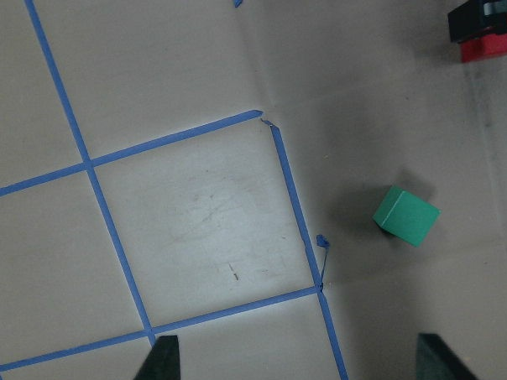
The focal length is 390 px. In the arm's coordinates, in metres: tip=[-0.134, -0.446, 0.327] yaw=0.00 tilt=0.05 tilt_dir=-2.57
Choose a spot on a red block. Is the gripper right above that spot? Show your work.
Red block: at (493, 45)
Where the gripper would land: (293, 211)
Error right in the image ≈ 0.206 m
Error up in the image ≈ 0.180 m
Image right, in the arm's axes = (cos(yaw), sin(yaw)) = (cos(0.00), sin(0.00)) = (1.000, 0.000)
Image up, in the arm's axes = (-sin(yaw), cos(yaw)) = (0.000, 1.000)
Move = error right × image right + error up × image up = 0.206 × (1.000, 0.000) + 0.180 × (0.000, 1.000) = (0.206, 0.180) m
Target = tip + move = (-0.134, -0.446) + (0.206, 0.180) = (0.072, -0.266) m
Distance to move = √(0.206² + 0.180²) = 0.274 m
Lined up (within 0.02 m)? 0.274 ≥ 0.02, so no
